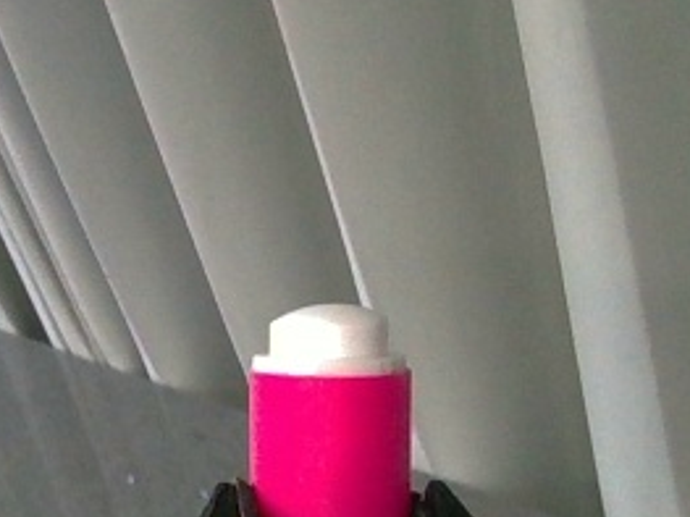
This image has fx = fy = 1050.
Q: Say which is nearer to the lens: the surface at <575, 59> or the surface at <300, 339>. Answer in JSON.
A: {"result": "surface at <300, 339>"}
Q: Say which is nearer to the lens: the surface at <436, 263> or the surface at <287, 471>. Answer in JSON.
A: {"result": "surface at <287, 471>"}
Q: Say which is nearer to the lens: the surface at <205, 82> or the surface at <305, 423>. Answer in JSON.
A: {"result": "surface at <305, 423>"}
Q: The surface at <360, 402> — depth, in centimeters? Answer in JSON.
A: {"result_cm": 9.3}
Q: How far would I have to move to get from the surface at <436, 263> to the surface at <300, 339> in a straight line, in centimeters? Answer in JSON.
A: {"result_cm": 49.5}
